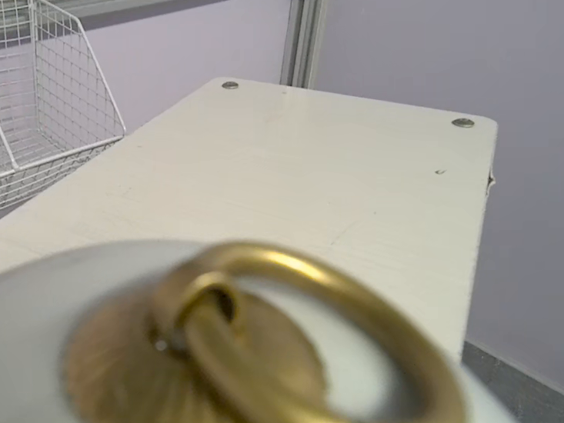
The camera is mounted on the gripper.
[request] Along the viewing direction, how far away is the spot at pixel [442, 124]?
[reply] 0.372 m.
[request] Is the gap between the camera and the spot at pixel [221, 155] smaller than 0.2 m? True or false?
[reply] False.
[request] Let me know the depth of the spot at pixel [546, 121].
[reply] 0.683 m.
